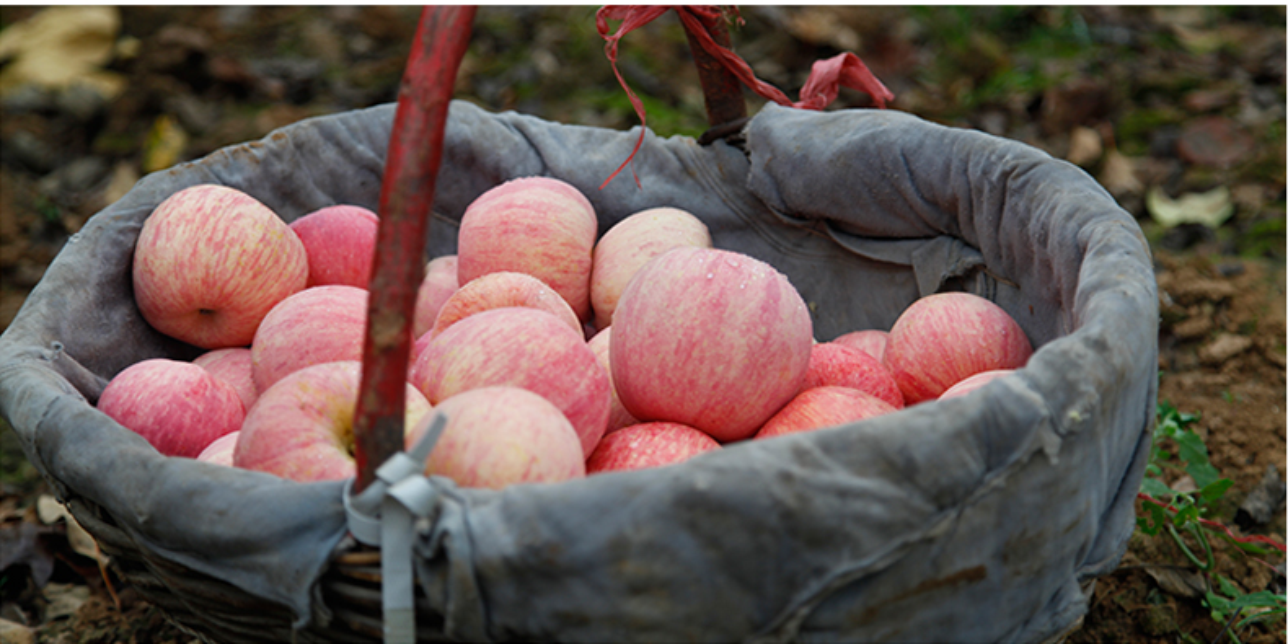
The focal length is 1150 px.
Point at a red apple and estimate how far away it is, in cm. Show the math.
Location: (517, 364)
Edge pixels: (416, 341), (610, 385)
Apparent span = √((610 − 416)² + (385 − 341)²) = 199 px
True span ≈ 7.5 cm
Distance from the camera = focal length × true span ÷ apparent span = 1150 × 7.5 ÷ 199 = 43.3 cm
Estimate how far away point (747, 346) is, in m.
0.447
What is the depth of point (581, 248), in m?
0.570
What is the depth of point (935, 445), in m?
0.332
